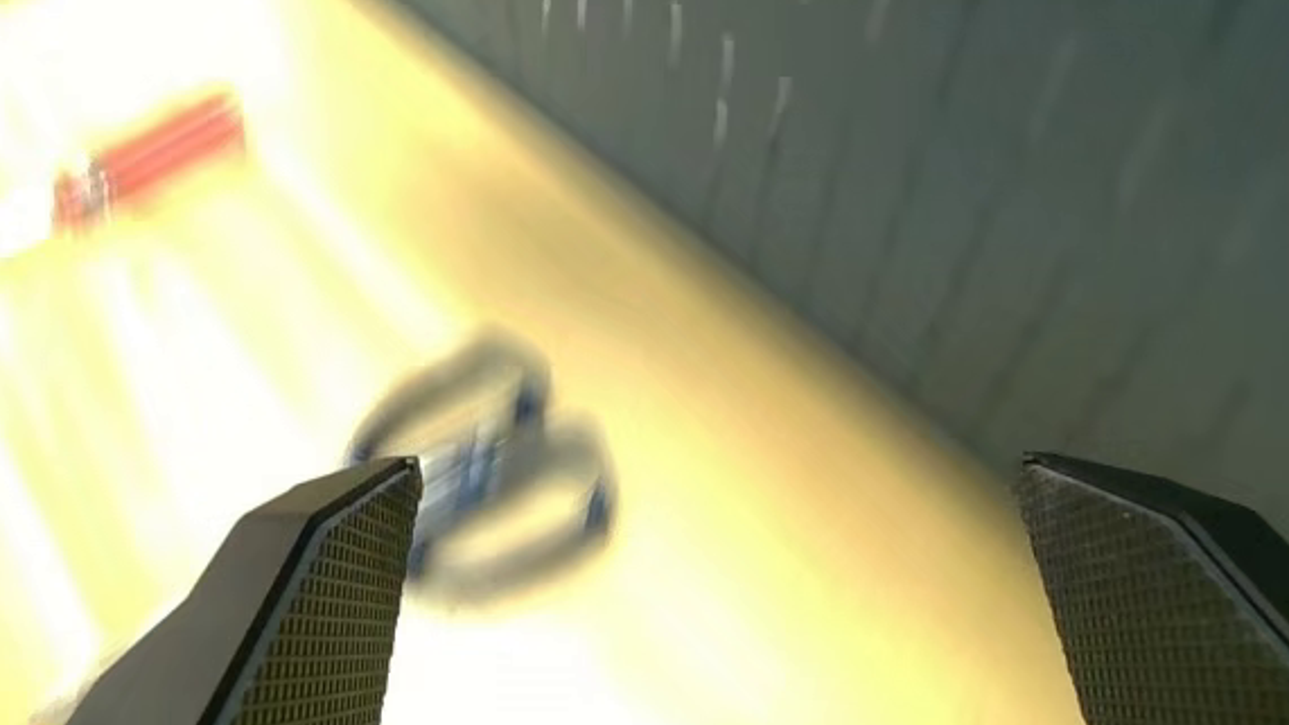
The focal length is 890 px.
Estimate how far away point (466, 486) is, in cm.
28.9
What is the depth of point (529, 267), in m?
0.341
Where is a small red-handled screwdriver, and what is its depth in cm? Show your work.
Pixel: (127, 170)
Edge pixels: (55, 209), (240, 111)
Span in the image = √((240 - 55)² + (209 - 111)²) = 209 px
Real span ≈ 9.0 cm
Distance = focal length × real span / span in the image = 890 × 9.0 / 209 = 38.3 cm
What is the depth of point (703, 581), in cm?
27.0
